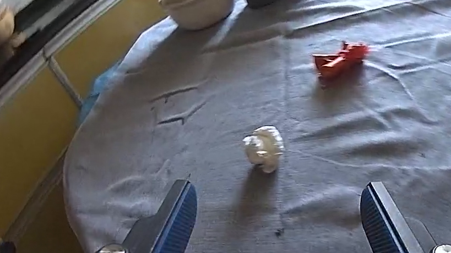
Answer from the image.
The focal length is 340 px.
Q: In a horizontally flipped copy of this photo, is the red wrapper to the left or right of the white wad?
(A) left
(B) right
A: A
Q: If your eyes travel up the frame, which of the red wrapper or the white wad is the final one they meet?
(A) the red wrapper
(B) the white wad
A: A
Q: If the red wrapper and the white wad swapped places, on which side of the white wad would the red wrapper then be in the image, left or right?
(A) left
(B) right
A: A
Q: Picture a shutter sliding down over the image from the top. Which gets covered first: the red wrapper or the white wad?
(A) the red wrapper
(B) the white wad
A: A
